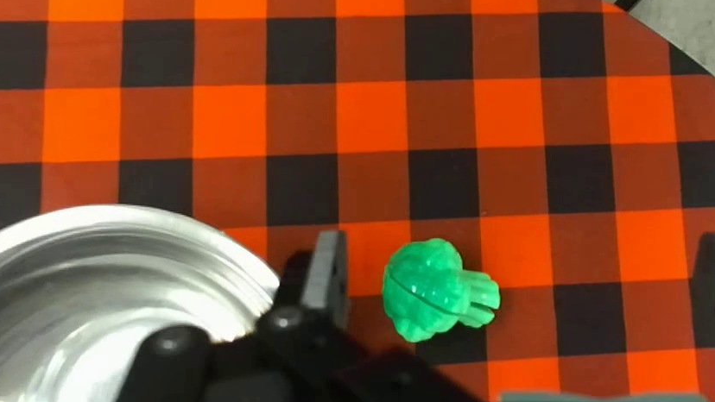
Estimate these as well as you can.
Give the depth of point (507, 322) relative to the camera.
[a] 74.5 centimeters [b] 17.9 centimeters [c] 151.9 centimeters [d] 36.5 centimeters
d

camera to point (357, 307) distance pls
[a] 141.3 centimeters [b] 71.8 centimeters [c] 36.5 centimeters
c

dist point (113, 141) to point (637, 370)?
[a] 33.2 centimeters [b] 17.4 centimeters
a

